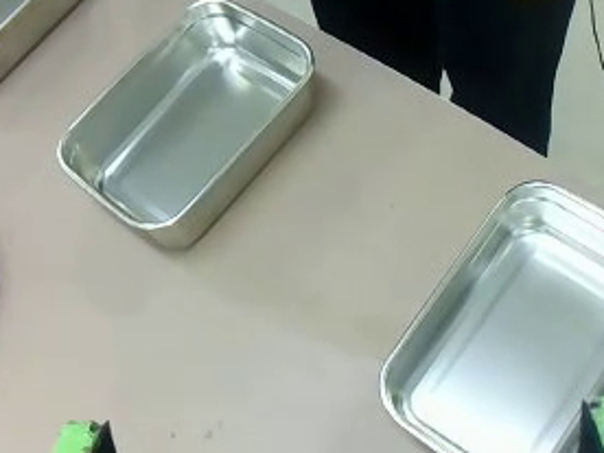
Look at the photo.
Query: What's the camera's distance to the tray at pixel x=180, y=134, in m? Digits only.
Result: 0.623
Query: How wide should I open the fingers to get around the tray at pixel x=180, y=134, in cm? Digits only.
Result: 18.9
